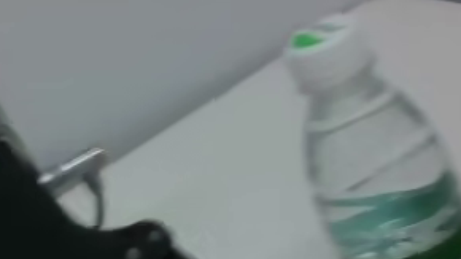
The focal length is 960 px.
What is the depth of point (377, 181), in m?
0.395
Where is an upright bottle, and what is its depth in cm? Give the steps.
Position in the image: (396, 229)
Opposite edges: (328, 231), (455, 178)
Size in pixels = √((455 - 328)² + (231 - 178)²) = 138 px
Real size ≈ 5.6 cm
Depth = focal length × real size / size in pixels = 960 × 5.6 / 138 = 39.0 cm
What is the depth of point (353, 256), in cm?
41.5
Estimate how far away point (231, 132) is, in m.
0.785
